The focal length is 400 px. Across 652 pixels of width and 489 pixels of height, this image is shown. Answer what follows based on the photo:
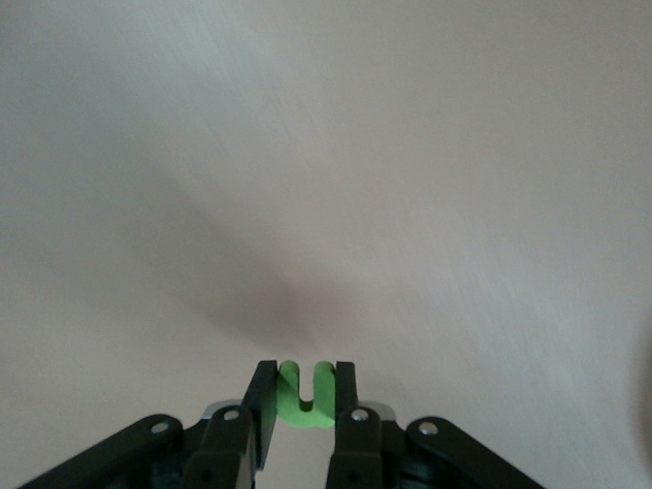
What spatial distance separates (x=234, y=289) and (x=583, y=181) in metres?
0.176

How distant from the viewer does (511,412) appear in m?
0.199

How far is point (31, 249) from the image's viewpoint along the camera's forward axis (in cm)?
20.0

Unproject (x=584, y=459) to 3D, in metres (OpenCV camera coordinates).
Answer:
(0.132, 0.110, 0.200)

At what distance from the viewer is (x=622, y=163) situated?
0.187 m

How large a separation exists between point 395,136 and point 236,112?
0.250ft

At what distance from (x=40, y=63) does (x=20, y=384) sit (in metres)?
0.161

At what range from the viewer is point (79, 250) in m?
0.199

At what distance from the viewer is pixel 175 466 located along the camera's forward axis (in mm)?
106

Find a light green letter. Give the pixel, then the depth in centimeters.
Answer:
(290, 403), 15.1 centimeters

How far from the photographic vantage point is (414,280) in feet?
0.639

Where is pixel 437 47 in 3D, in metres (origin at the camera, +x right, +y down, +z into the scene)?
(0.052, -0.091, 0.185)

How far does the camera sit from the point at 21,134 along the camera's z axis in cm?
19.5

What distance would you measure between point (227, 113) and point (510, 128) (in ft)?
0.439

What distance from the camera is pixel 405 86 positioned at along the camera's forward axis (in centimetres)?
18.7
